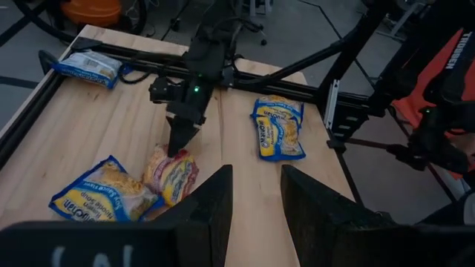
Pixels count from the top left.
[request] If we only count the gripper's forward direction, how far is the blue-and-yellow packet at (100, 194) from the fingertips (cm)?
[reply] 23.5 cm.
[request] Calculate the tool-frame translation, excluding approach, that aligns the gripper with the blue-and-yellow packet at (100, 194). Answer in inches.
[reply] Left by 9.3 in, down by 6.6 in.
